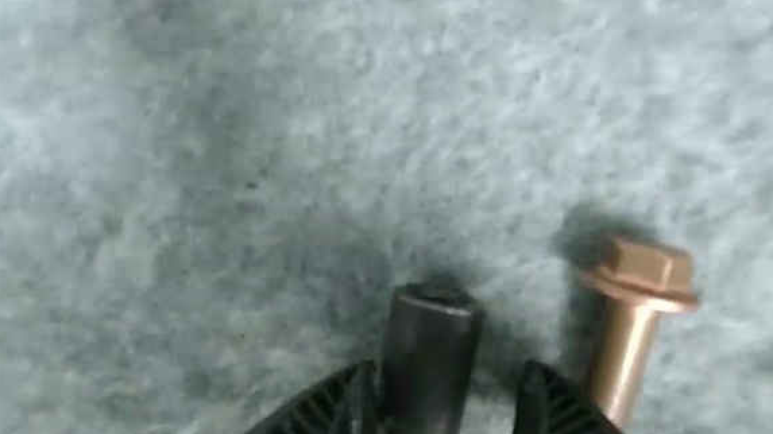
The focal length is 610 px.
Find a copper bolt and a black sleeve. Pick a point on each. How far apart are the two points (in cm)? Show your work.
Copper bolt: at (629, 322), depth ≈ 10.8 cm
Black sleeve: at (432, 363), depth ≈ 11.0 cm
Difference in the image plane ≈ 3.6 cm
Depth difference = 11.0 − 10.8 = 0.2 cm
Total distance = √(difference in the image plane² + depth difference²) = √(3.6² + 0.2²) = 3.6 cm
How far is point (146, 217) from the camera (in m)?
0.139
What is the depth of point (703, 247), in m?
0.114
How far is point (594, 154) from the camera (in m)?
0.117
